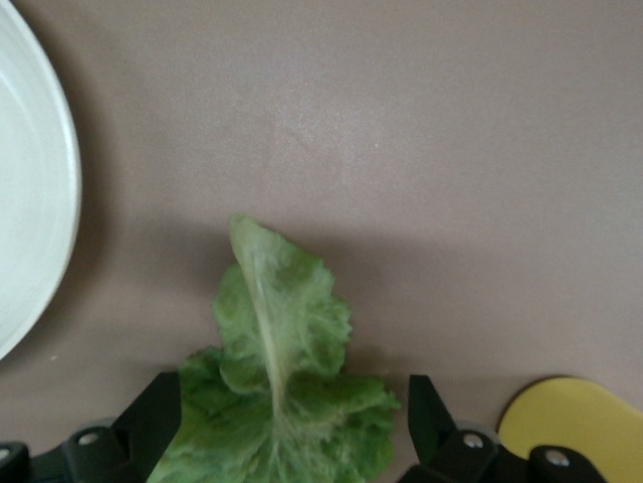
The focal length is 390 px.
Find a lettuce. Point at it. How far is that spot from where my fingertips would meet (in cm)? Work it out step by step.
Where the fingertips would meet: at (298, 384), depth ≈ 16.4 cm
Lettuce: at (273, 412), depth ≈ 17.1 cm
Forward = object depth − fingertip depth = 17.1 − 16.4 = 0.7 cm
Right of the fingertips ≈ -1.1 cm
Down from the fingertips ≈ 1.5 cm
Straight-line distance = √(forward² + right² + down²) = √(0.7² + (-1.1)² + 1.5²) = 2.0 cm
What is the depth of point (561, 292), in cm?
18.6
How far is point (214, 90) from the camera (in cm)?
17.1
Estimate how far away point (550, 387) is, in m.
0.185
